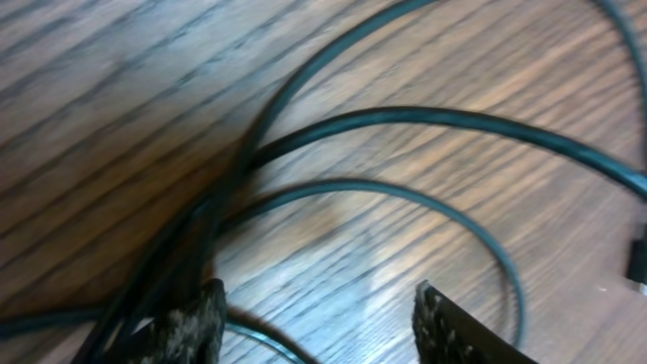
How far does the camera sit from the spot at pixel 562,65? Estimated at 14.2 centimetres.
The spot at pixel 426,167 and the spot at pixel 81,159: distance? About 10.9 centimetres.
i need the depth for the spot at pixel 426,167 Maybe 12.5 centimetres.
